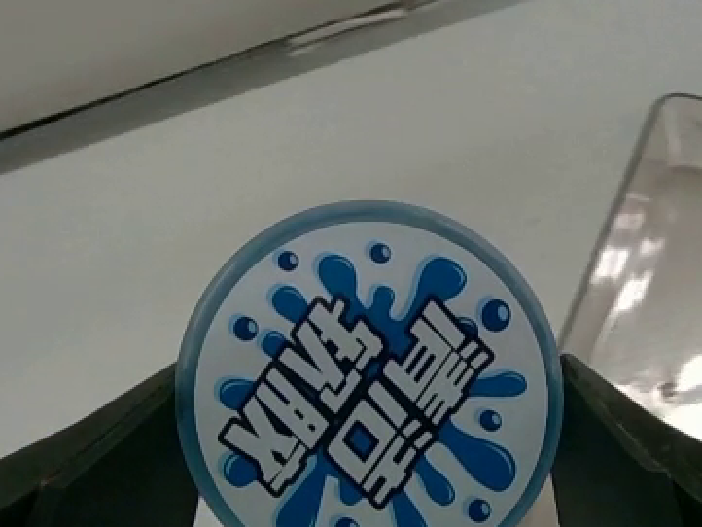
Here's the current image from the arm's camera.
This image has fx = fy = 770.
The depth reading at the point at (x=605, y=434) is 9.9 centimetres.
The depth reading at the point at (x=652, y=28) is 40.9 centimetres.
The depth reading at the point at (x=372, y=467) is 12.8 centimetres.
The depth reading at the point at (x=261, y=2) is 49.9 centimetres.
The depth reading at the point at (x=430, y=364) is 12.9 centimetres.
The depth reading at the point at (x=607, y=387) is 11.9 centimetres.
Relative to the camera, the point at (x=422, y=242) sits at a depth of 13.1 centimetres.
